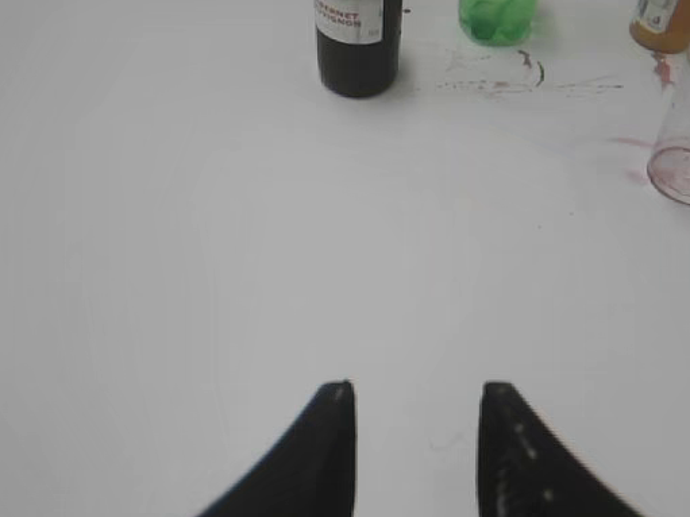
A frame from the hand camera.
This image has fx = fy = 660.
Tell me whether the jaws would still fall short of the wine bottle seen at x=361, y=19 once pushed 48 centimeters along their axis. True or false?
False.
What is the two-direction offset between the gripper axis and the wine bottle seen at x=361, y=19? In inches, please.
1.4 inches left; 2.6 inches up.
